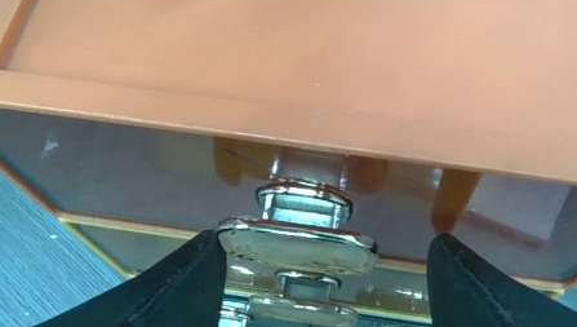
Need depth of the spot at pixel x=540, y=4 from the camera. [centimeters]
12.5 cm
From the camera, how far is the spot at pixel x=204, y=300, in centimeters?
13.1 cm
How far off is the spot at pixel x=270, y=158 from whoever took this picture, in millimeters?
119 mm
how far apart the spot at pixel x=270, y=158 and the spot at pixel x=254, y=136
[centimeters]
0.9 cm
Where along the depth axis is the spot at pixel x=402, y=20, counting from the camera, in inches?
4.9 in
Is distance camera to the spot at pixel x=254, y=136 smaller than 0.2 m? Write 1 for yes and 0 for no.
1
